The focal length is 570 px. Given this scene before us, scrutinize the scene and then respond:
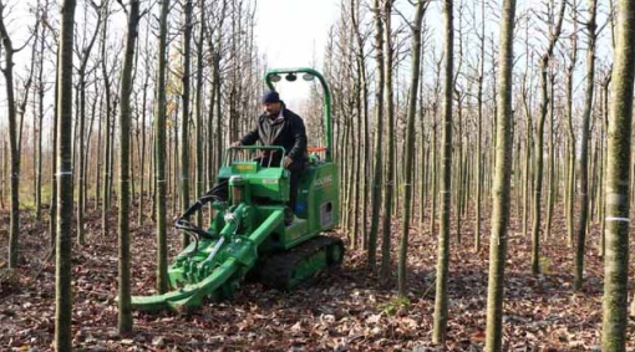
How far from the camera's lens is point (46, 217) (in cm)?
1827

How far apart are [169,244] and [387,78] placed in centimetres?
679

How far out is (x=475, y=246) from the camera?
12.9 meters

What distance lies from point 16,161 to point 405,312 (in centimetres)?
646

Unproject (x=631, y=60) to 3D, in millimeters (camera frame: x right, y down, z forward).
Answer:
(1595, -587, 3019)

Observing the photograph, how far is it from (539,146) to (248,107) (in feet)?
41.7

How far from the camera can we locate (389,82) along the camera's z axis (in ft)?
27.8

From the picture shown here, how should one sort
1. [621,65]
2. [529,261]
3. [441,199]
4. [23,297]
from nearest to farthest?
[621,65]
[441,199]
[23,297]
[529,261]

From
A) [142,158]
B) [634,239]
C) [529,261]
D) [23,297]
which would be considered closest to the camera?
[23,297]

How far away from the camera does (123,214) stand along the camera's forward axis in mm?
5494

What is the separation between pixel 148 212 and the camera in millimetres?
21669

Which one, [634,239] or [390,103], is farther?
[634,239]

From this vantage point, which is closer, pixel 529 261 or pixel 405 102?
pixel 529 261

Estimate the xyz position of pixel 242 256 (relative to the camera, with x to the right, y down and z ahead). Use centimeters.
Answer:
(-99, 106, 742)

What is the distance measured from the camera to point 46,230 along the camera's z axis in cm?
1440

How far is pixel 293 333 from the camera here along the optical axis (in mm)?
6266

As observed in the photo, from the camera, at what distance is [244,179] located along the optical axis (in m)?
8.42

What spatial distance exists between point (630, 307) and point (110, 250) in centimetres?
926

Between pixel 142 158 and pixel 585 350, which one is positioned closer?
pixel 585 350

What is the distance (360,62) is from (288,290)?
457cm

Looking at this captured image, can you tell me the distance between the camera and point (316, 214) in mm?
9385

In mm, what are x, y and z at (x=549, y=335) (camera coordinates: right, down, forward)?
(2551, 1758, 6398)

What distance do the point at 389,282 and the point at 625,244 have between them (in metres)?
5.83
